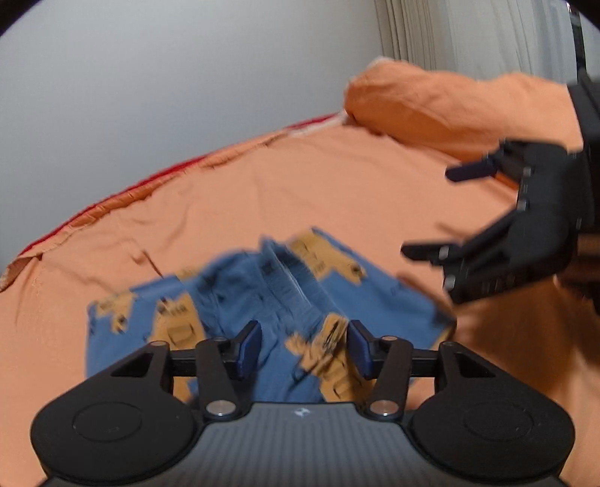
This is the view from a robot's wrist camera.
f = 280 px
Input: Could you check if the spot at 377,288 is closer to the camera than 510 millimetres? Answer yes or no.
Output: Yes.
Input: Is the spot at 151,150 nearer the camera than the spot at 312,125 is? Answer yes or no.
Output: No.
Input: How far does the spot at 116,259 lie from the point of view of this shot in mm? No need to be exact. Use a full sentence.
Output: The z-distance from the camera to the spot at 116,259 is 319 millimetres.
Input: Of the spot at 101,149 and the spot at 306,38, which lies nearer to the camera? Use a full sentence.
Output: Of the spot at 101,149 and the spot at 306,38, the lower depth value goes to the spot at 101,149.
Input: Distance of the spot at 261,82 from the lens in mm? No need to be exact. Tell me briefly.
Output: The spot at 261,82 is at a depth of 1433 millimetres.
